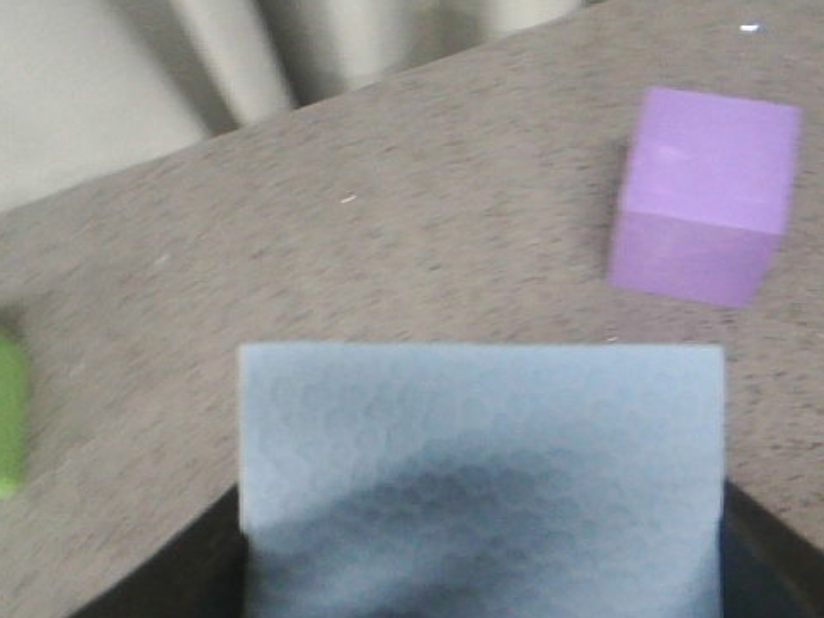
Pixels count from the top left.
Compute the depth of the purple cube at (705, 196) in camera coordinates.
I'd estimate 30.9cm.

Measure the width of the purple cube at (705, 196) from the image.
The purple cube at (705, 196): about 6.0cm.

